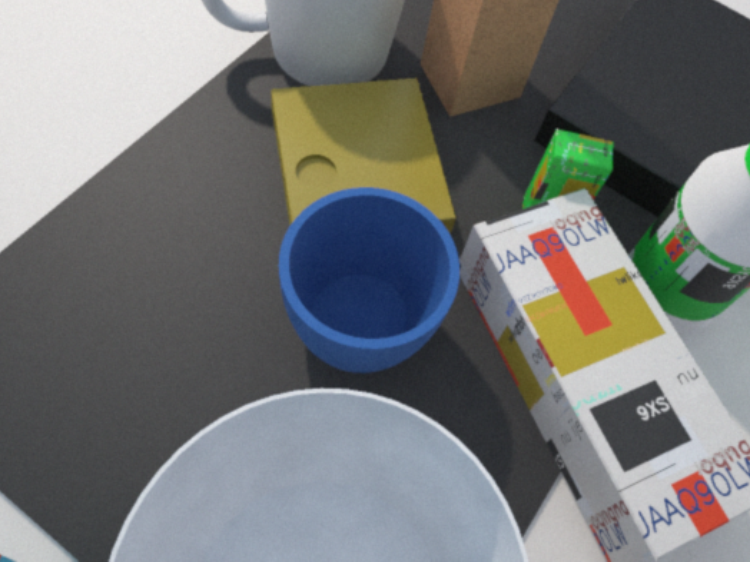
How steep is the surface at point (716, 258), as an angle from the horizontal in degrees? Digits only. 89
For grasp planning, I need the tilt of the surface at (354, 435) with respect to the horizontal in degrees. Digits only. 80
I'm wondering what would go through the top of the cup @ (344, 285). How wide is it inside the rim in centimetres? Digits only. 6
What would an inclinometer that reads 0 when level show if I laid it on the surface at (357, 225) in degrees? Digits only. 82
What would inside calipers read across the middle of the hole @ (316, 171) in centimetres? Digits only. 2
